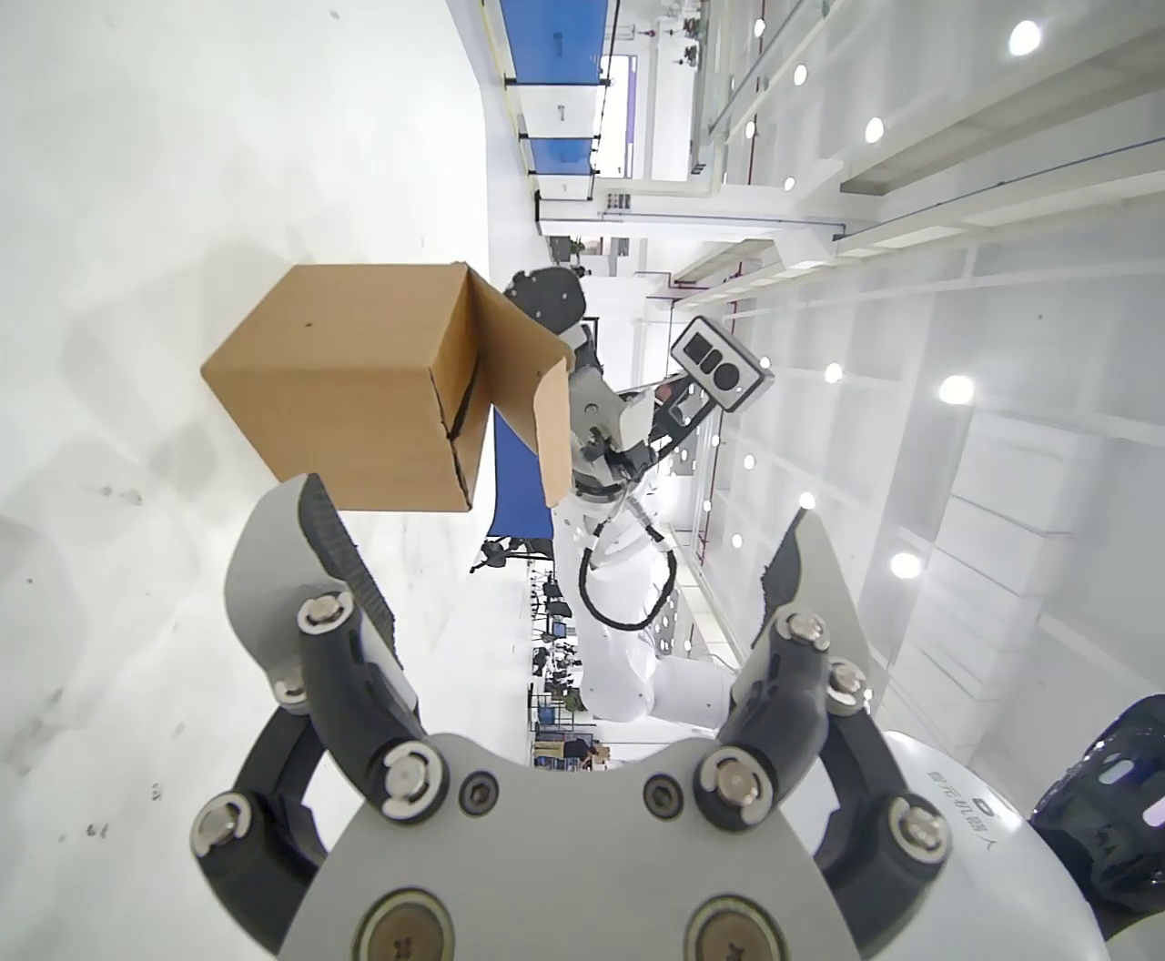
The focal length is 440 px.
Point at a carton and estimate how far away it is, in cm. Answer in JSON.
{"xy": [348, 384], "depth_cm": 14.6}
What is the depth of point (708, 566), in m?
7.026
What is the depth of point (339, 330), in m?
0.155
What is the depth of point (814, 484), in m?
5.019
